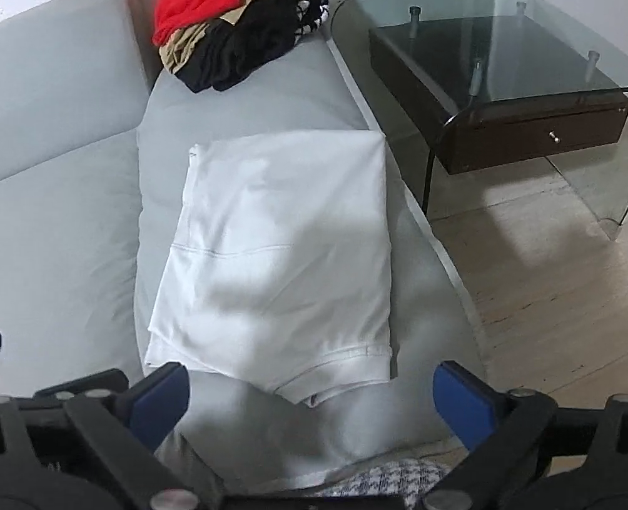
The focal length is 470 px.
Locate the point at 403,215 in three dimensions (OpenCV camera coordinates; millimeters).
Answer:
(78, -35, 404)

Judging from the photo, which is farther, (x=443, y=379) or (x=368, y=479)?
(x=368, y=479)

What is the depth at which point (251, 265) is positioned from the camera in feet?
1.236

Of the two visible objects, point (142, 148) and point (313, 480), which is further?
point (142, 148)

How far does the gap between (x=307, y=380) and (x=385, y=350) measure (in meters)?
0.058

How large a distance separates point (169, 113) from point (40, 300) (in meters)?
0.298

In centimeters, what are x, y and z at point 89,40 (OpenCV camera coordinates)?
(-34.6, -33.1, 60.7)

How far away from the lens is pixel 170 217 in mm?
480

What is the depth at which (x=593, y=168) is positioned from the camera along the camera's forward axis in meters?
0.884

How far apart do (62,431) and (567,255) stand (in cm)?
97.3

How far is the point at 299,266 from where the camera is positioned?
14.26 inches

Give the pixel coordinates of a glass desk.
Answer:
(523, 77)

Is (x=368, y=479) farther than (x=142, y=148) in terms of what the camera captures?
No

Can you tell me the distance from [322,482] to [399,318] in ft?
0.470

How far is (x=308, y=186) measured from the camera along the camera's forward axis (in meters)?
0.413

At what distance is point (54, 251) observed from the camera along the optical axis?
522mm

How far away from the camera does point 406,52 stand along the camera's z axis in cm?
67.6

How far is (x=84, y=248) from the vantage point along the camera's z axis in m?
0.520
